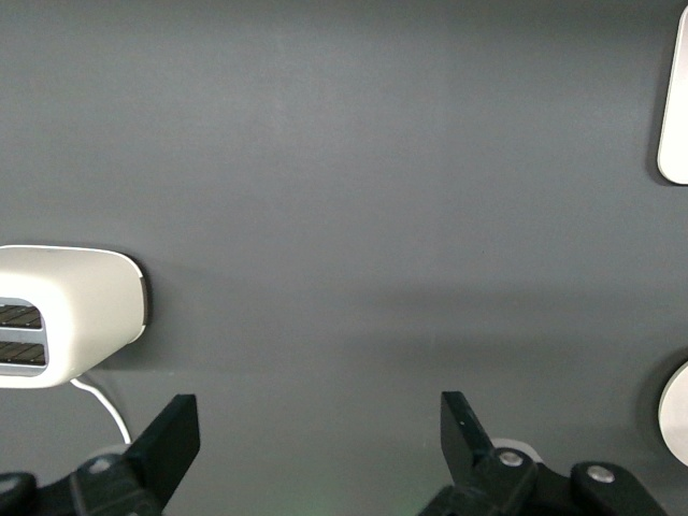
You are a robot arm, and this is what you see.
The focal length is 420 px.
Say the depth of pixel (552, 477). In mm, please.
Depth: 106 millimetres.
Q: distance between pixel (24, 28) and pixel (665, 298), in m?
Somewhere around 0.912 metres.
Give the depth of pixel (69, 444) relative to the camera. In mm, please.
Maybe 649 millimetres.
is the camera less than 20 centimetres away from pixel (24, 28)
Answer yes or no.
no
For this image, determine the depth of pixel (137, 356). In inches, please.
It's about 24.1 inches away.
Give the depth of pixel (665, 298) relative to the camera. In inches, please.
22.0 inches, roughly.
